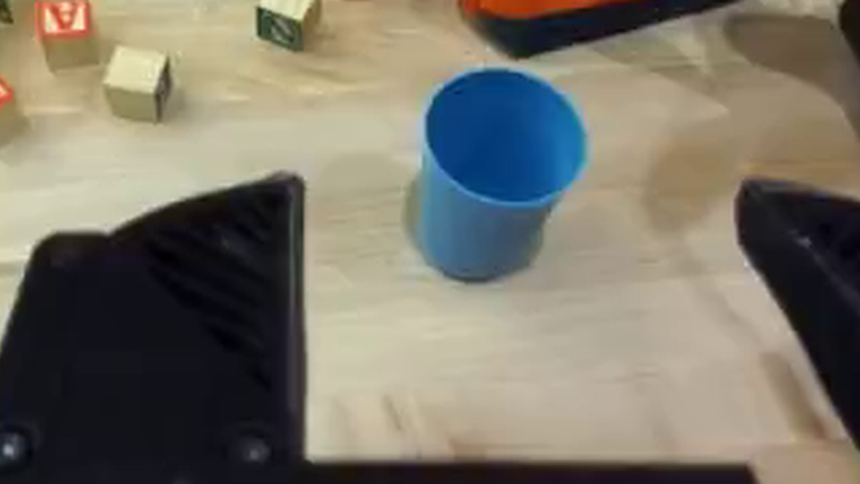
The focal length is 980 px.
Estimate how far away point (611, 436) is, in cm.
47.7
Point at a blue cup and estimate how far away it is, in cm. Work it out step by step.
Position in the image: (498, 170)
Edges: (483, 282), (515, 69)
Apparent size = √((515 − 483)² + (282 − 69)²) = 215 px
Actual size ≈ 11.4 cm
Depth = focal length × actual size / apparent size = 980 × 11.4 / 215 = 52.0 cm
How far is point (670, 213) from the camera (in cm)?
54.7
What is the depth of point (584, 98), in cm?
59.0
